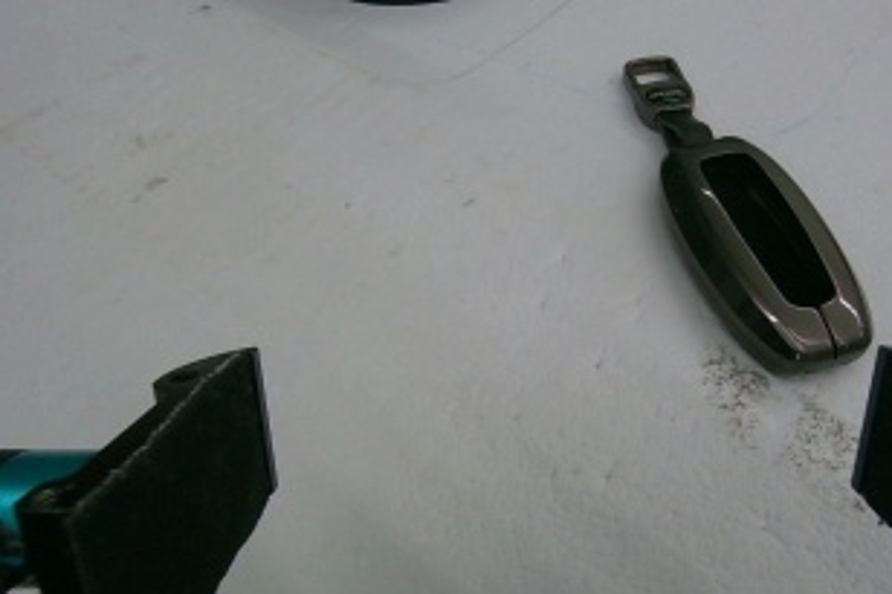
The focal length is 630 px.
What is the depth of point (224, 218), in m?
0.228
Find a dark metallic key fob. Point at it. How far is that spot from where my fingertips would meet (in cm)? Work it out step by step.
Where the fingertips would meet: at (544, 383), depth ≈ 11.2 cm
Dark metallic key fob: at (766, 256), depth ≈ 17.5 cm
Forward = object depth − fingertip depth = 17.5 − 11.2 = 6.3 cm
Right of the fingertips ≈ 6.7 cm
Down from the fingertips ≈ -3.2 cm
Total distance = √(forward² + right² + down²) = √(6.3² + 6.7² + (-3.2)²) = 9.7 cm
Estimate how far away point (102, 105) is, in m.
0.282
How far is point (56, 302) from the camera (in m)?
0.211
